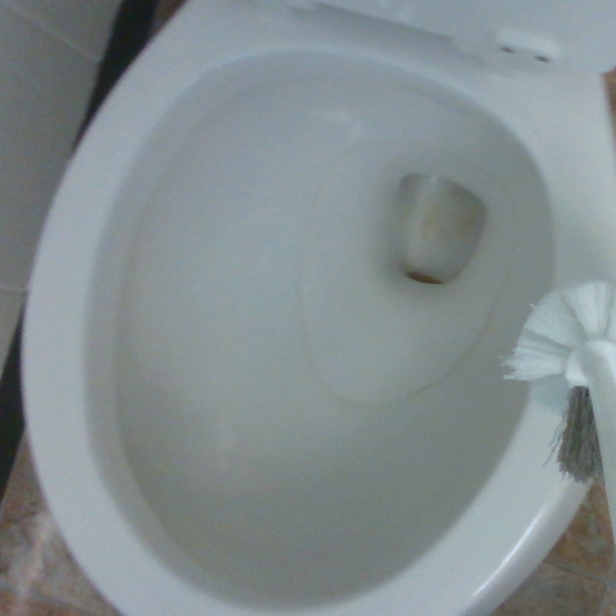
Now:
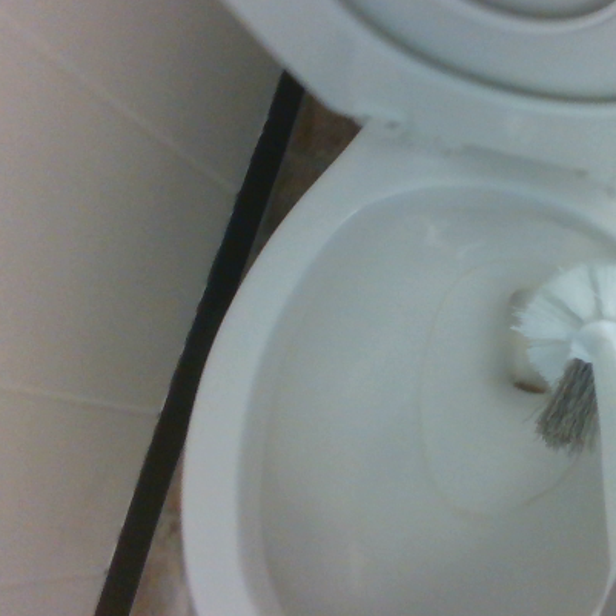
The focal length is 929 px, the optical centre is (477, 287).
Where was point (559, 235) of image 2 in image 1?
[439, 119]
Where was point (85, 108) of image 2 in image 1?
out of view
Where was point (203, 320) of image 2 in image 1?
hidden
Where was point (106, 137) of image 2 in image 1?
out of view
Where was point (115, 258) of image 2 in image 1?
out of view
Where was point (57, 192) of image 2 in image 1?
out of view
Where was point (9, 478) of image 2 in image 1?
out of view
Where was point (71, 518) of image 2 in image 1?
out of view
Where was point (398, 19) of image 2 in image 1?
out of view
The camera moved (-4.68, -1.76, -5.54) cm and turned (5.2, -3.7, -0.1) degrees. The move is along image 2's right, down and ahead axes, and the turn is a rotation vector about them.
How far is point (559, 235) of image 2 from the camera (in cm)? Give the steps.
Match in image 1: (439, 119)
Lens distortion: small
Corrected for the turn = (439, 119) rotated by (-5.2, 3.7, 0.1) degrees = (499, 205)
Parallax in x = 499 - 559 = -60 px
Pixels from centre = 499 - 477 = 22 px
Depth = (focal length × move right - pixels from centre × move ahead) / parallax = (929 × (-4.68) - 22 × (-5.54)) / (-60) = (-4347.72 - (-121.88)) / (-60) = -4225.84 / (-60) = 70.4 cm
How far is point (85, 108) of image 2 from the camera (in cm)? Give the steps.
Match in image 1: out of view, so can't triangulate
Depth by eye ≈ 78.0 cm
